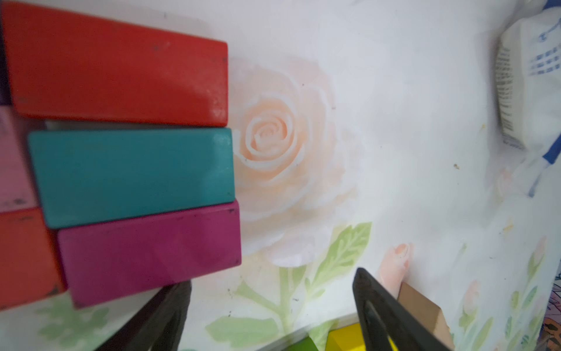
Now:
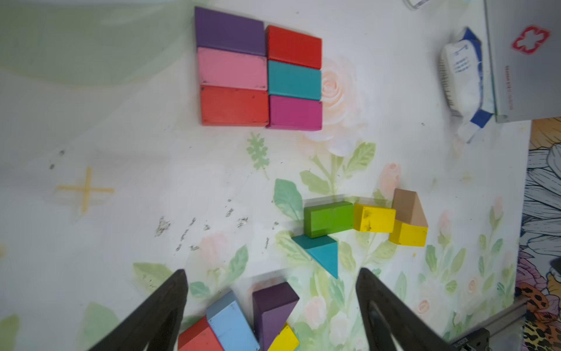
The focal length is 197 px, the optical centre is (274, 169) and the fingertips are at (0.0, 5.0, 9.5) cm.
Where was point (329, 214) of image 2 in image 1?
out of view
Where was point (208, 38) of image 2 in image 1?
out of view
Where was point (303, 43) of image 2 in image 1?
[162, 60]
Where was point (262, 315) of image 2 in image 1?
out of view
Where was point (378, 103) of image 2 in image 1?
[379, 148]
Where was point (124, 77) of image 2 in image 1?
out of view
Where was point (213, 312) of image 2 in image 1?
out of view
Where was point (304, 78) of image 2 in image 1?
[174, 157]
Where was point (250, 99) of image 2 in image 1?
out of view
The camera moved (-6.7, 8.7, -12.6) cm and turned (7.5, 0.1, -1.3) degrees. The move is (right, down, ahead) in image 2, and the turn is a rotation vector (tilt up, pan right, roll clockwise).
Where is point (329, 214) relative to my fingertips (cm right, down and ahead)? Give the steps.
In image 1: out of view, so can't triangulate
Depth by eye ≈ 22.0 cm
Right of the camera ≈ 6.2 cm
Down from the camera ≈ 4.6 cm
Offset = (right, down, depth) - fingertips = (6.2, 4.6, 22.0) - (0.0, 5.0, 9.5) = (6.2, -0.4, 12.5) cm
Between the fingers? no
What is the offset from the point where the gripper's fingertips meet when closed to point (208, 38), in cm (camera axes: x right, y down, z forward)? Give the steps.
In image 1: out of view, so can't triangulate
Depth by eye ≈ 16.5 cm
Right of the camera ≈ -5.5 cm
Down from the camera ≈ -10.3 cm
Offset = (right, down, depth) - fingertips = (-5.5, -10.3, 16.5) - (0.0, 5.0, 9.5) = (-5.5, -15.3, 7.0) cm
Between the fingers? no
